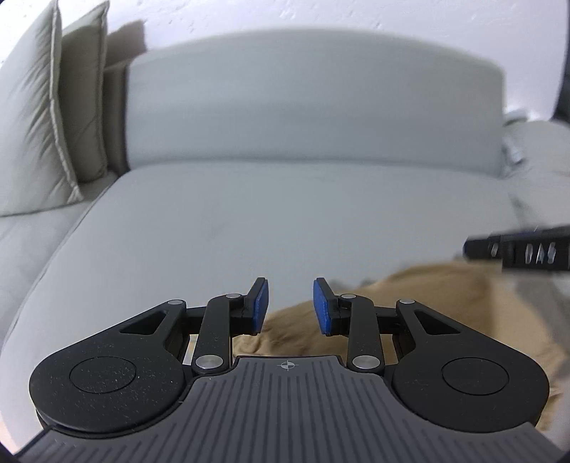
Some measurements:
- depth reading for the spot at pixel <98, 233>: 35.7 centimeters.
- the spot at pixel <252, 261> vs the spot at pixel <407, 342> nearer camera: The spot at pixel <407, 342>.
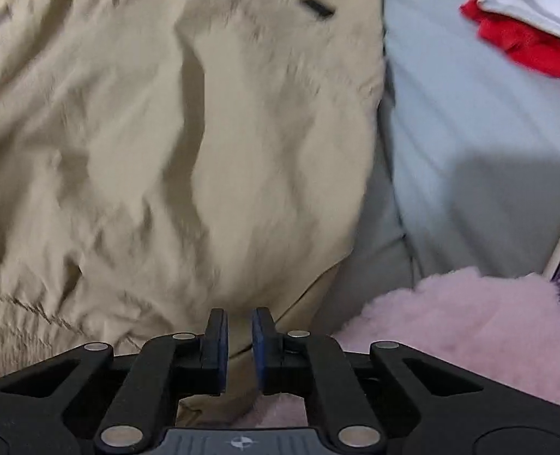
- depth reading for the spot at pixel <546, 108>: 22.5 centimeters.
- the spot at pixel <140, 0> vs the spot at pixel <366, 283> nearer camera: The spot at pixel <366, 283>.
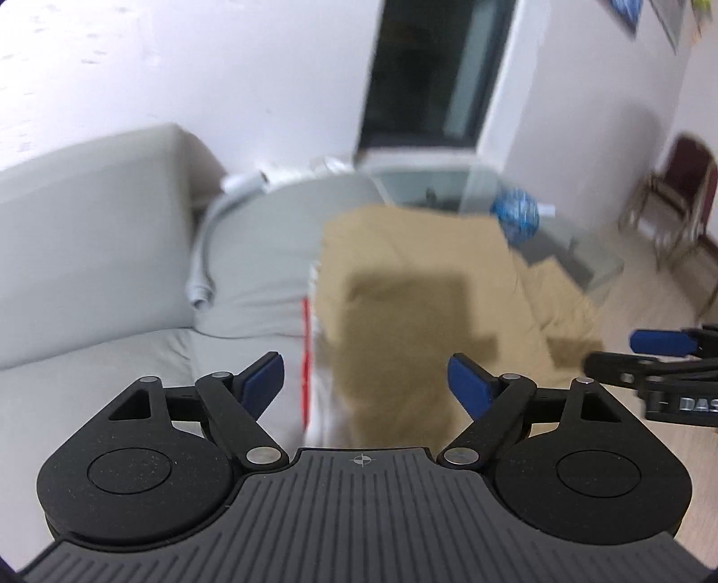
- depth reading for the spot at pixel <148, 304>: 39.2 centimeters.
- the spot at pixel <646, 302> vs the spot at pixel <144, 234> nearer camera: The spot at pixel <144, 234>.
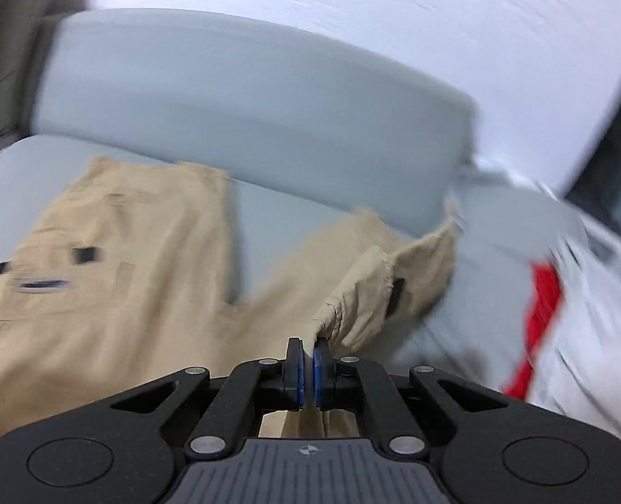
- depth reading for the spot at pixel <438, 454>: 5.0 centimeters.
- the spot at pixel <144, 131> vs the spot at pixel <197, 280> nearer camera: The spot at pixel <197, 280>.
